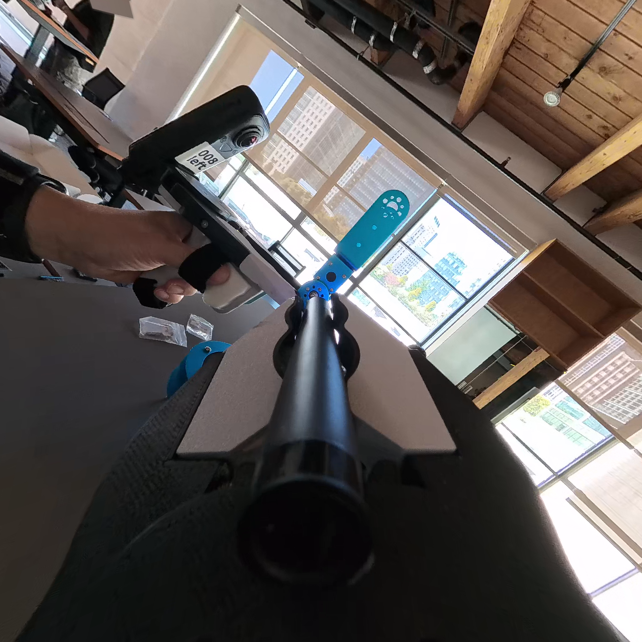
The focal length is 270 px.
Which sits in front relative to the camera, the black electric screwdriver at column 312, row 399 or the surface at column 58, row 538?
The black electric screwdriver at column 312, row 399
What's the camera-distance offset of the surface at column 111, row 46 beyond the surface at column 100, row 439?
393 cm
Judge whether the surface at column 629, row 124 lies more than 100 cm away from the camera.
Yes
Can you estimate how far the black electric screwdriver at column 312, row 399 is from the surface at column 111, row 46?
670 cm
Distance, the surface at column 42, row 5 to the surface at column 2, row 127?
279 cm
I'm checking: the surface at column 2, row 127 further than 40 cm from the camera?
Yes
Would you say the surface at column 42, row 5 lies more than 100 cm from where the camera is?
Yes
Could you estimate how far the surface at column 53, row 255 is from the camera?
21 cm
